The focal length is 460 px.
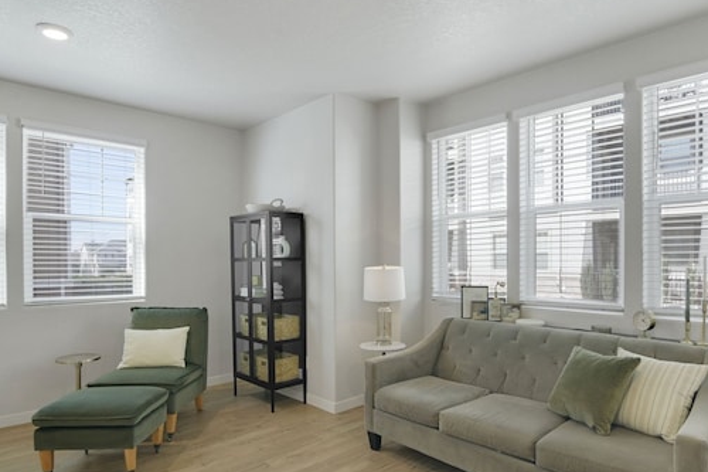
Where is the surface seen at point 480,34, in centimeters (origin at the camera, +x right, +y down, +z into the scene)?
(83, -131, 300)

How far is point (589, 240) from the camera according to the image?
325cm

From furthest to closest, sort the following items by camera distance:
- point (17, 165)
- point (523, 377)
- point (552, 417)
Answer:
point (17, 165)
point (523, 377)
point (552, 417)

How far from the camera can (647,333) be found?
279 cm

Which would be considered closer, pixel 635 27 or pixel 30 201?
pixel 635 27

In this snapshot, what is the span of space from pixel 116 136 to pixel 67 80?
2.17 ft

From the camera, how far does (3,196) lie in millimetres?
3961

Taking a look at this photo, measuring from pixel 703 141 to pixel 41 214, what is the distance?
507cm

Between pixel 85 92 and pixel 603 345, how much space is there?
4.60 meters

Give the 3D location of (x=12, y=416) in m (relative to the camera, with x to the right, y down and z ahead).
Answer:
(-2.80, 1.49, 3.87)

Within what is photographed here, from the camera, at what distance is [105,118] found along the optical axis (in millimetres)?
4457

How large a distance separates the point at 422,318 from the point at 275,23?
2.80 m

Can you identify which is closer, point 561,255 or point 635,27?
point 635,27

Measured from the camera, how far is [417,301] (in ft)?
14.2

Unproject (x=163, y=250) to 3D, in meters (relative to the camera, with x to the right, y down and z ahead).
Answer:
(-1.90, 0.15, 4.73)

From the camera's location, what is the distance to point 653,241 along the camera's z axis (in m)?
2.91

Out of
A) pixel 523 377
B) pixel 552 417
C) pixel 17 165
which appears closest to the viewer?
pixel 552 417

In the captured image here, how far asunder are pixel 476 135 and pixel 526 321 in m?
1.68

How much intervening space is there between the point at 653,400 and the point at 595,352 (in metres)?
0.51

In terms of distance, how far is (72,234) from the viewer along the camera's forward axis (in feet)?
14.1

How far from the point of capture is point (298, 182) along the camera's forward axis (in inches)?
179

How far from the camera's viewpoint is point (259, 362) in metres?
4.30

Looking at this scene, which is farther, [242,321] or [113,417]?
[242,321]
